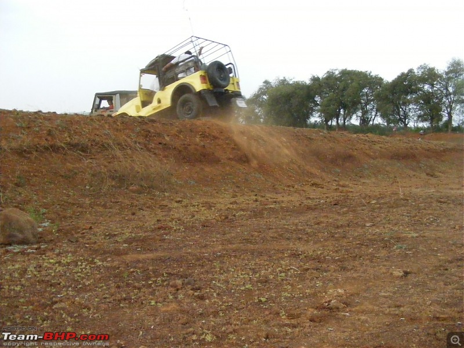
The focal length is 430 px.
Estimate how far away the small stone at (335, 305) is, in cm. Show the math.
Edges: (325, 302), (345, 308)
Real span ≈ 16.8 cm
Apparent span = √((345 − 325)² + (308 − 302)²) = 21 px
Depth = focal length × real span / apparent span = 430 × 16.8 / 21 = 344.0 cm
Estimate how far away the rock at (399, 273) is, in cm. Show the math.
Edges: (391, 272), (410, 273)
Real span ≈ 18.8 cm
Apparent span = √((410 − 391)² + (273 − 272)²) = 19 px
Depth = focal length × real span / apparent span = 430 × 18.8 / 19 = 425.5 cm
